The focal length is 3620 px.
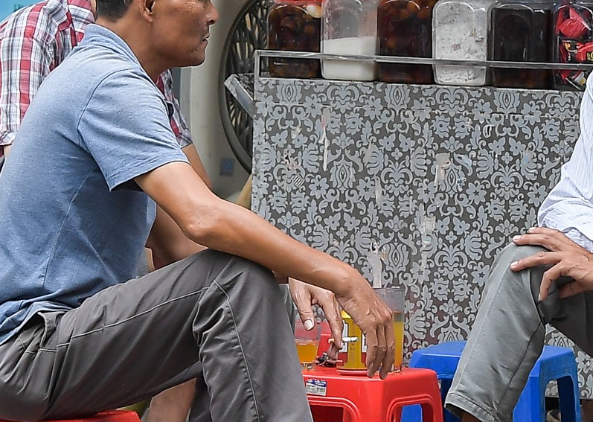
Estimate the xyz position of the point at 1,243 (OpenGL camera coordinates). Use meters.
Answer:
(-0.62, -0.07, -7.61)

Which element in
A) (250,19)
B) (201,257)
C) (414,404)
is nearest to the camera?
(201,257)

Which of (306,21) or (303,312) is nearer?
(303,312)

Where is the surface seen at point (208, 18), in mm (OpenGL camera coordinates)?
(-190, 416, -7835)

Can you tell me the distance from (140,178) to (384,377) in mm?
1043

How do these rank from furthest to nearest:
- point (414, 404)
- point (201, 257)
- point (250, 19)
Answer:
point (250, 19), point (414, 404), point (201, 257)

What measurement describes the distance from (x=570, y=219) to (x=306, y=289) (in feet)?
2.23

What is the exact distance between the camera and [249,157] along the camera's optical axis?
1225 centimetres

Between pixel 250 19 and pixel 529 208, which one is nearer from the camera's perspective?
pixel 529 208

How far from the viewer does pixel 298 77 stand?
32.1 feet

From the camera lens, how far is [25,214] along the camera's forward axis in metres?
7.54

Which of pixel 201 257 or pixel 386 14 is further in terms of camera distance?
pixel 386 14

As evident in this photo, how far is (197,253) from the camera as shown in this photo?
24.4 ft

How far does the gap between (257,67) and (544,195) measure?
106cm

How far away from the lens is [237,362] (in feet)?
23.6

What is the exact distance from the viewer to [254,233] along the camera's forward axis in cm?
719

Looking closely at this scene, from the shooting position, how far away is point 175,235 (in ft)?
28.0

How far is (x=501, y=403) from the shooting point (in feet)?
25.8

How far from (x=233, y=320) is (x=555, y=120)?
7.43ft

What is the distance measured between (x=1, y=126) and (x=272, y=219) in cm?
137

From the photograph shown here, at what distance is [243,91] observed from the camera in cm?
1051

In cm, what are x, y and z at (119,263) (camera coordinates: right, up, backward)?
(-38, -11, -781)

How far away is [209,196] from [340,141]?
7.97 feet
